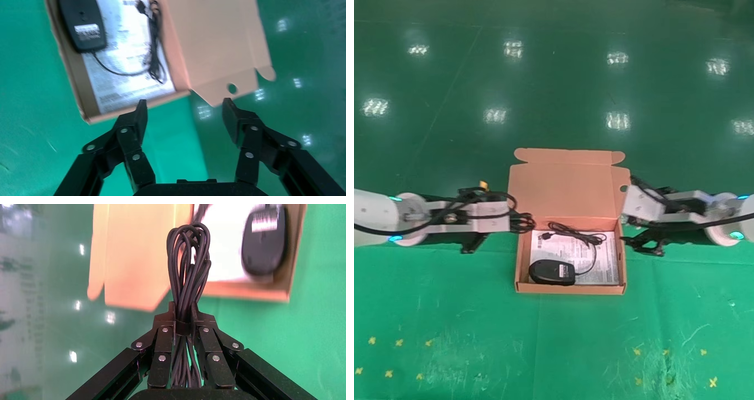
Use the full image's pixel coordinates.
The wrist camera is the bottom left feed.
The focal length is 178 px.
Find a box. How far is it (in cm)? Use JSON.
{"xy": [249, 291], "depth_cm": 26.7}
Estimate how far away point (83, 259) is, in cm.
51.8
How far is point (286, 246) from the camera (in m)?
0.232
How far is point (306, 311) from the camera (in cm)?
24.0
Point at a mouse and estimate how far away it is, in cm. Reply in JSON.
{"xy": [262, 245], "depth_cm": 24.8}
